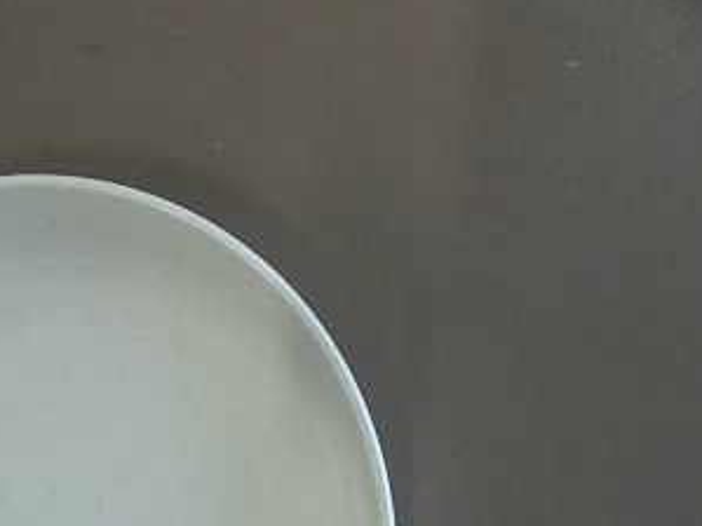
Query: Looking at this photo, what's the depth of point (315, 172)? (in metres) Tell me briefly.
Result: 0.304 m from the camera.
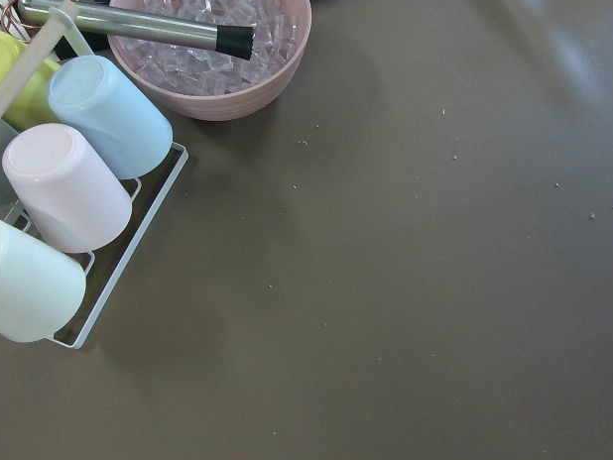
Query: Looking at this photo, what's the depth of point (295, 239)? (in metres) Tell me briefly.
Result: 0.470 m from the camera.
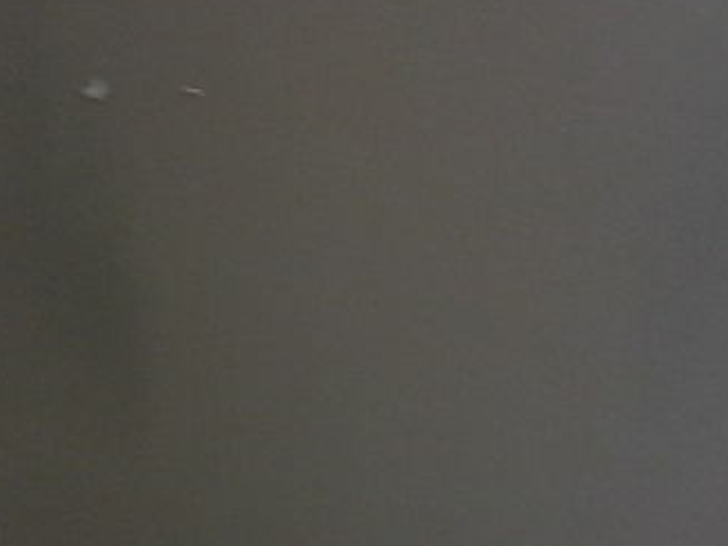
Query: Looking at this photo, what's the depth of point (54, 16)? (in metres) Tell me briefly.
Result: 0.301 m from the camera.
